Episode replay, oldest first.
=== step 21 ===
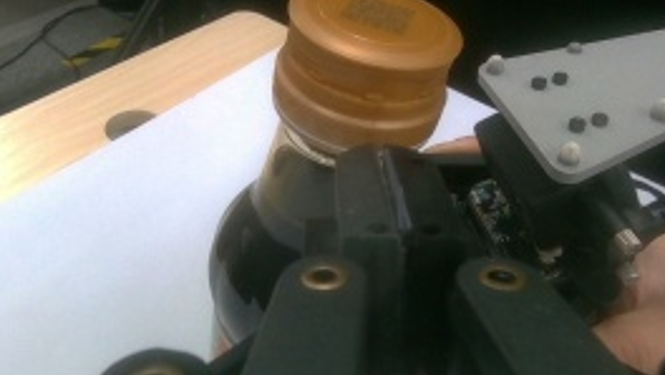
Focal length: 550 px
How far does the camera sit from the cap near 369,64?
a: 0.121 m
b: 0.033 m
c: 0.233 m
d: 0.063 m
a: 0.121 m
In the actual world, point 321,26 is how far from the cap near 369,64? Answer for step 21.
0.014 m
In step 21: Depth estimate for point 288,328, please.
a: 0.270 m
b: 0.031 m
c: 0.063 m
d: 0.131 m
c: 0.063 m
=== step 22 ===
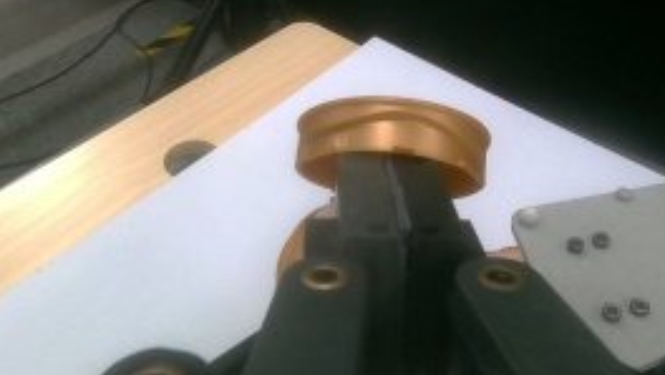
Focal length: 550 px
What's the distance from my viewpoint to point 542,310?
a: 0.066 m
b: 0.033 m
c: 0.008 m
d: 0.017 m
a: 0.066 m
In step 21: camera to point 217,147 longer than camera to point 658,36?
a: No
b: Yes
b: Yes
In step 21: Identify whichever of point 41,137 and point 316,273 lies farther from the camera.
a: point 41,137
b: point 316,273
a: point 41,137
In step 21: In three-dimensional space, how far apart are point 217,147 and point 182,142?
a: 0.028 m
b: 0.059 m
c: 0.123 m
a: 0.028 m
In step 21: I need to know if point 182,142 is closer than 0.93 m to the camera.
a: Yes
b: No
a: Yes
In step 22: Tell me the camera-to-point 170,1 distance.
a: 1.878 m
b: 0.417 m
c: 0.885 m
a: 1.878 m
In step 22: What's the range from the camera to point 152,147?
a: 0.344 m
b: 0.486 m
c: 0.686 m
b: 0.486 m
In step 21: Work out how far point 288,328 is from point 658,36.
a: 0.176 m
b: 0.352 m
a: 0.176 m
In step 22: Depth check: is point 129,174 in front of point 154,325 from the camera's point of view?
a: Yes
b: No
b: No
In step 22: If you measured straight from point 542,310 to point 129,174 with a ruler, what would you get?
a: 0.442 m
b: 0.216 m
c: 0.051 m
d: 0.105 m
a: 0.442 m
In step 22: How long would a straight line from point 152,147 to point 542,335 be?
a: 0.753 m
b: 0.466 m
b: 0.466 m
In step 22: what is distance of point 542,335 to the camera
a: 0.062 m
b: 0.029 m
a: 0.062 m
